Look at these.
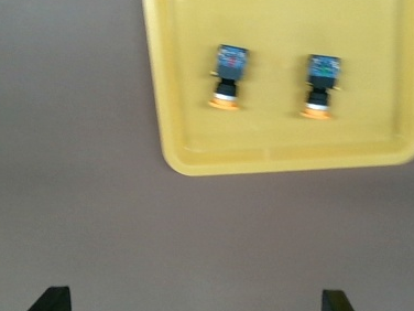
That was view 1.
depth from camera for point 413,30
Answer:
48.9 centimetres.
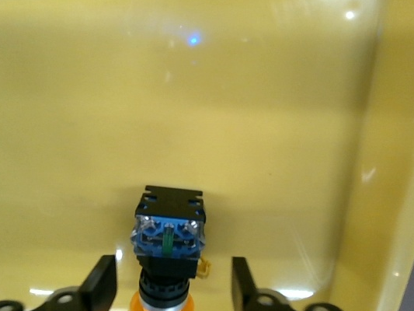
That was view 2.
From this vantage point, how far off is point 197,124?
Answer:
15.3 centimetres.
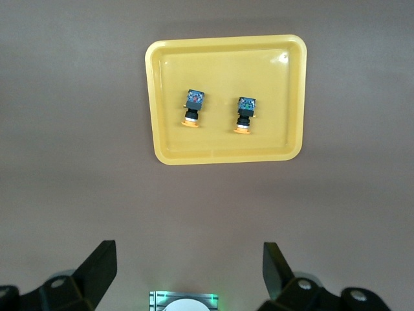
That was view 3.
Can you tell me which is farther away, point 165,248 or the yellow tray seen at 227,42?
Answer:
Point 165,248.
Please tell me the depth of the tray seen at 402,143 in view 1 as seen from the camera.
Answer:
53.3 centimetres.
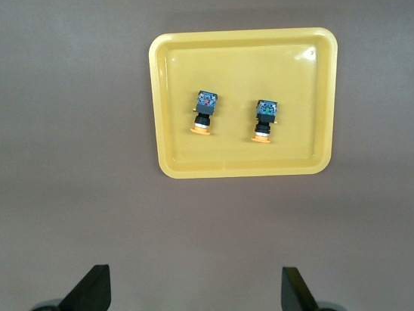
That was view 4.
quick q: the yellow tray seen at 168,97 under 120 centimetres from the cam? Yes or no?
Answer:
Yes.
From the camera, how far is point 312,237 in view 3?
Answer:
65.1 centimetres.
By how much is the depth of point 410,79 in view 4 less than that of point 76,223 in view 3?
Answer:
10.5 centimetres.
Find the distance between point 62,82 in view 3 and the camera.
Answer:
55.4 centimetres.
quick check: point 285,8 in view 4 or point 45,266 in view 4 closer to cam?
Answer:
Point 285,8 in view 4.
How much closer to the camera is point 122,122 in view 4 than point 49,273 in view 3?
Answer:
10.0 centimetres.
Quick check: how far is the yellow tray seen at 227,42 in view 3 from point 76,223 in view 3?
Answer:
57.4 centimetres.
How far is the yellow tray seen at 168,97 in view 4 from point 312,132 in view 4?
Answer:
29.1 centimetres.
